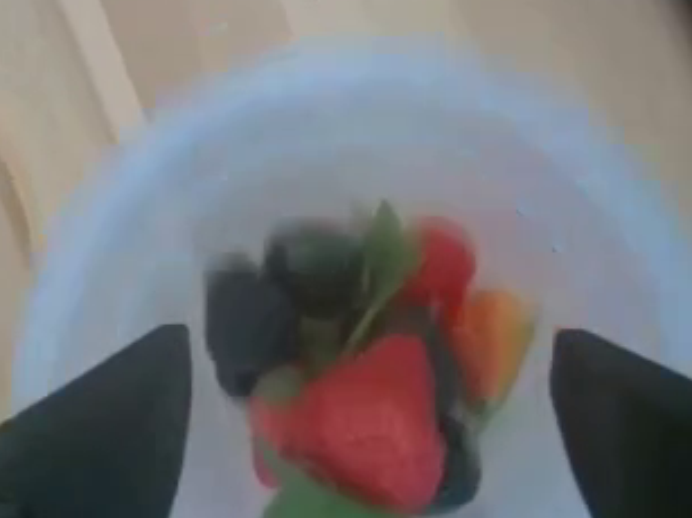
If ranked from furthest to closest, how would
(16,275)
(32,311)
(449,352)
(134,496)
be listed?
(16,275) > (449,352) > (32,311) > (134,496)

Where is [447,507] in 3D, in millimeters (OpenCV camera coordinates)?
(18, 45, 134)

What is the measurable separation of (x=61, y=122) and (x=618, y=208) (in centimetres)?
15.1

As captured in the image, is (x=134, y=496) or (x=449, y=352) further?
(x=449, y=352)

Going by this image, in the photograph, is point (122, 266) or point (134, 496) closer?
point (134, 496)

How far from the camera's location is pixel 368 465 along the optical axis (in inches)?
5.04

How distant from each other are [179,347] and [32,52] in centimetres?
13.9

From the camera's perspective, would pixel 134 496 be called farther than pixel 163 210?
No

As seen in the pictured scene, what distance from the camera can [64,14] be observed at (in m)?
0.202

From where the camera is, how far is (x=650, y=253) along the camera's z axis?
109 mm

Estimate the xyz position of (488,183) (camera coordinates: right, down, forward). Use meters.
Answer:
(0.024, -0.013, 0.130)

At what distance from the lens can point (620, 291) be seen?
0.118 metres

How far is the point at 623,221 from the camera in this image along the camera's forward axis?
11.2 cm

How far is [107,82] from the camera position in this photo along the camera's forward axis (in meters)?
0.200

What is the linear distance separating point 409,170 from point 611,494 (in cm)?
6.3

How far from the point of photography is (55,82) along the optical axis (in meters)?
0.200

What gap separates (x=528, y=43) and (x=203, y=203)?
0.115m

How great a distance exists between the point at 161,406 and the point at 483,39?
0.145 meters

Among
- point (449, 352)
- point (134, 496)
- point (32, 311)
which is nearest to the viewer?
point (134, 496)

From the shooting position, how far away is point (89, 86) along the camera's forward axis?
200 millimetres

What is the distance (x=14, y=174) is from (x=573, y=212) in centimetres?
15.0

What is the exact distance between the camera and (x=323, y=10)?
20.0 cm

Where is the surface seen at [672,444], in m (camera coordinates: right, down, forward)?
(0.034, 0.019, 0.078)
